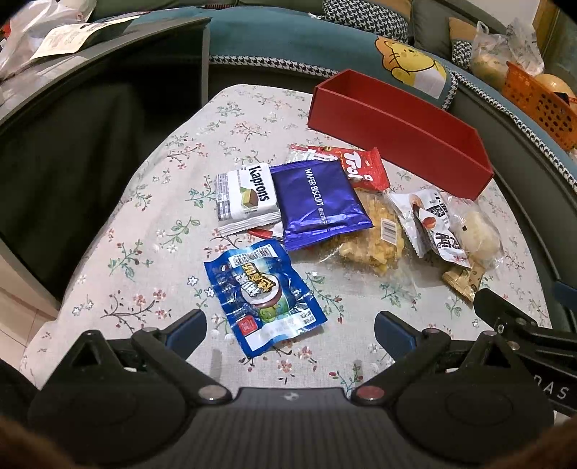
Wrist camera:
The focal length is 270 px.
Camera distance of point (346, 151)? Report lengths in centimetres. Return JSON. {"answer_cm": 31}
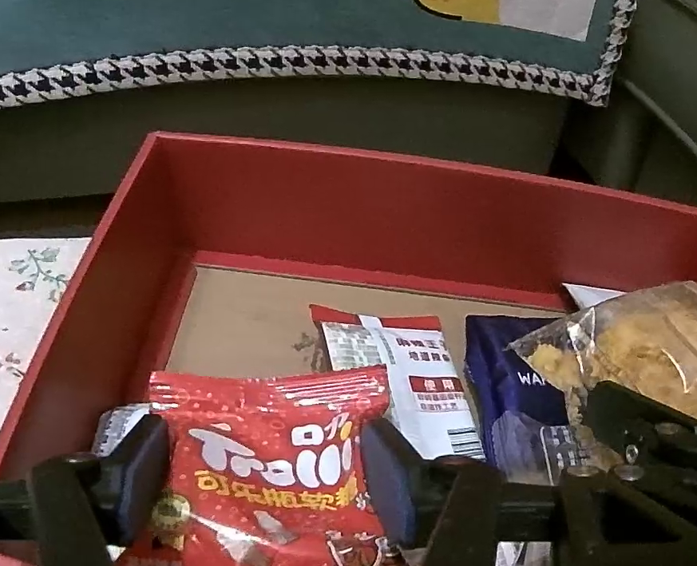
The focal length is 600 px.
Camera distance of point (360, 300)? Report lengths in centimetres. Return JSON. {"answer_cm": 28}
